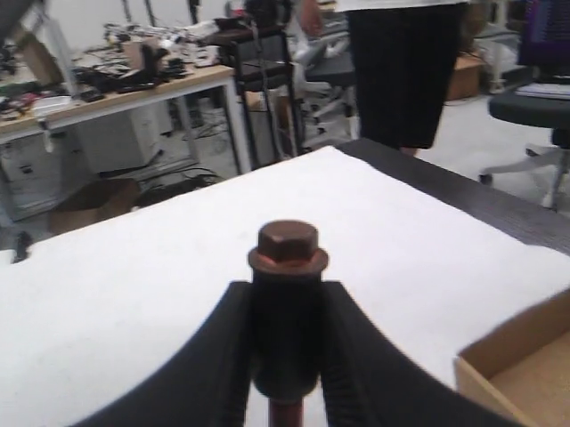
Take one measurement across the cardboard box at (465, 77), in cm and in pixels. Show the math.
True size: about 31.5 cm
Edge pixels: (462, 97), (469, 55)
Size in pixels = sqrt((469 - 462)^2 + (97 - 55)^2) = 43 px
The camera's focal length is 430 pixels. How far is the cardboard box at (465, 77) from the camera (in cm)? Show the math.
Distance = focal length * true size / size in pixels = 430 * 31.5 / 43 = 315.0 cm
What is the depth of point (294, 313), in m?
0.104
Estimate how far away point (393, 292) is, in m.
0.421
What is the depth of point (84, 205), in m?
2.064
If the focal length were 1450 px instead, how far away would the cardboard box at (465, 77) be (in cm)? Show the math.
Distance = focal length * true size / size in pixels = 1450 * 31.5 / 43 = 1062.2 cm
